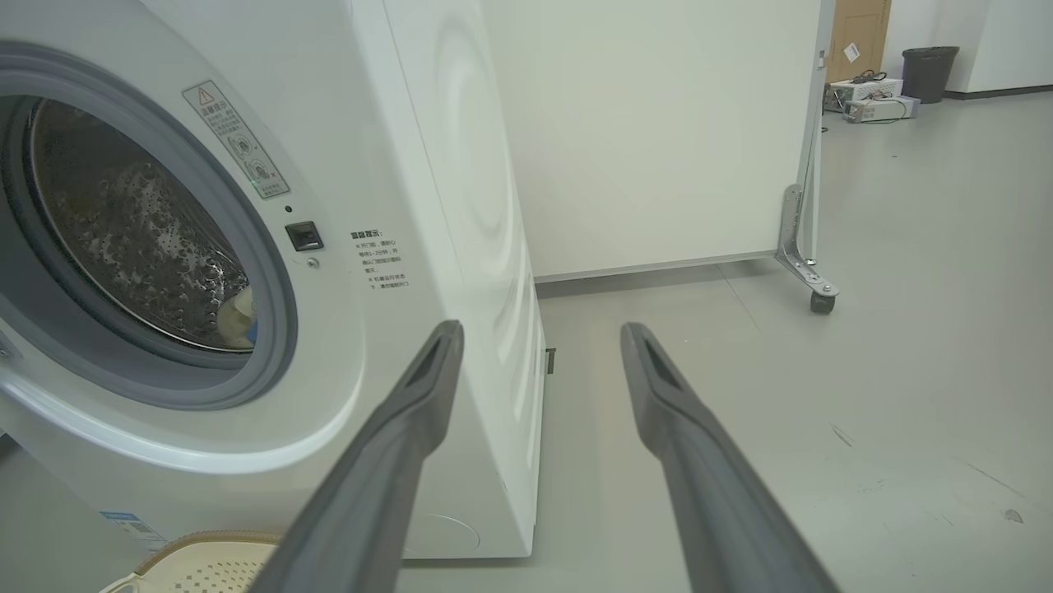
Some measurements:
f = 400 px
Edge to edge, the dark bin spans twenty-six centimetres.
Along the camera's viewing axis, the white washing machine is thirty-eight centimetres out.
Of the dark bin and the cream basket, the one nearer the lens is the cream basket.
